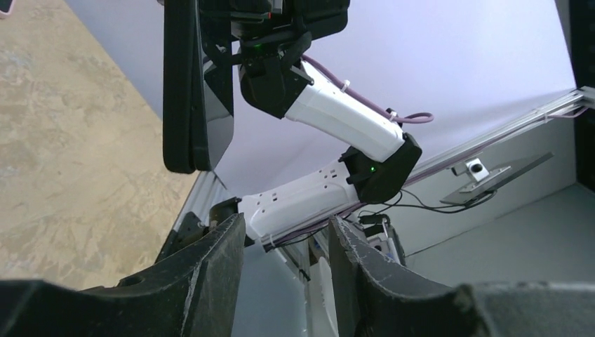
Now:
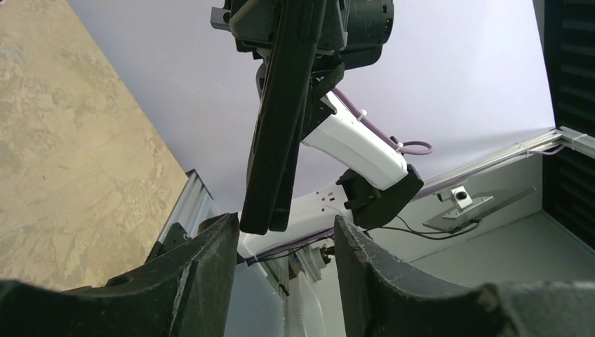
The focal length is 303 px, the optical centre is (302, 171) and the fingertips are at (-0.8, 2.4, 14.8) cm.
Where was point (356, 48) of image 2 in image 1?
[320, 16]
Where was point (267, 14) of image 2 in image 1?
out of view
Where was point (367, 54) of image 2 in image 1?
[332, 21]
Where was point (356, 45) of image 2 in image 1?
[318, 13]
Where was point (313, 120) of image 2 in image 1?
[289, 92]
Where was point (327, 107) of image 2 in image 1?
[301, 78]
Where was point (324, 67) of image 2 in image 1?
[292, 38]
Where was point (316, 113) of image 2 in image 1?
[291, 85]
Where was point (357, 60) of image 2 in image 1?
[324, 28]
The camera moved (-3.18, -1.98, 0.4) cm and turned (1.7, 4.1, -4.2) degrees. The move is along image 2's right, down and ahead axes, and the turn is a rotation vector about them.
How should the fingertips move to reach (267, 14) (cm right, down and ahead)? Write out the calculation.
Match in image 1: out of view, so can't triangulate
Depth by eye ≈ 13.2 cm
Right of the camera = (x - centre x) · depth / focal length = (267 - 302) · 13.2 / 303 = -1.5 cm
Down from the camera = (y - centre y) · depth / focal length = (14 - 171) · 13.2 / 303 = -6.8 cm
From the fingertips = (right, down, depth) - fingertips = (-1.5, -6.8, 13.2) - (-0.8, 2.4, 14.8) = (-0.7, -9.2, -1.6) cm
Between the fingers? no
